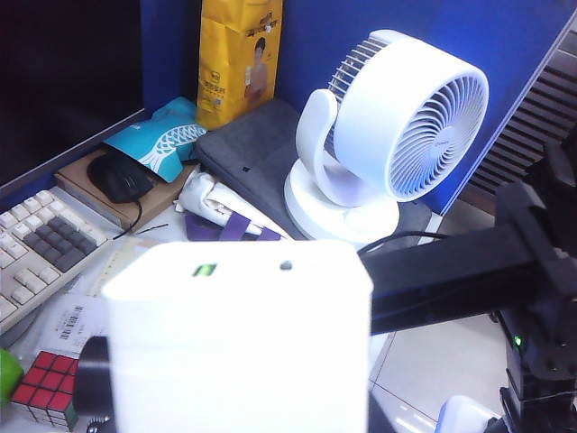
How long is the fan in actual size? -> 32.1cm
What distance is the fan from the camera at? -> 47.7cm
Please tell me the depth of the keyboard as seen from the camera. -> 57.5cm
